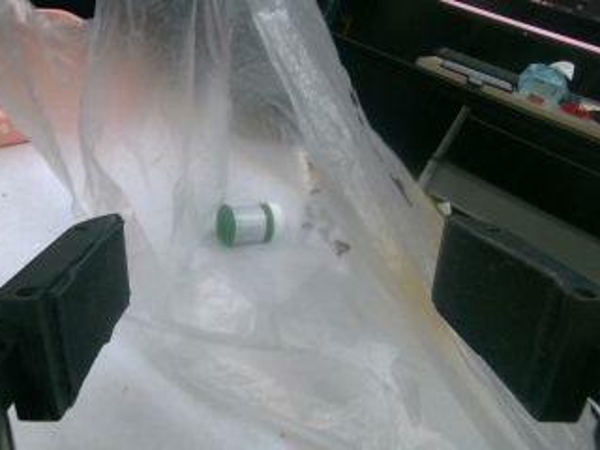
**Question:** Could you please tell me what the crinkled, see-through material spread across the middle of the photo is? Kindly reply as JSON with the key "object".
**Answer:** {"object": "clear plastic sheet or bag"}

**Question:** longest dimension the item at (x=250, y=224)
In cm, please. Number only.
**Answer:** 6.1

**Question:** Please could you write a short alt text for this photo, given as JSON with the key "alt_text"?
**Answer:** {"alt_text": "View between two black gripper jaws of a small green and white container lying among crinkled clear plastic on a white surface."}

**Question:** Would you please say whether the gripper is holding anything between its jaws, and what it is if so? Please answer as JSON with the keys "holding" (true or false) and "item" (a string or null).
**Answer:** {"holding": false, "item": null}

**Question:** Tell me the width of the item at (x=250, y=224) in the real world. In cm, please. Number only.
**Answer:** 3.5

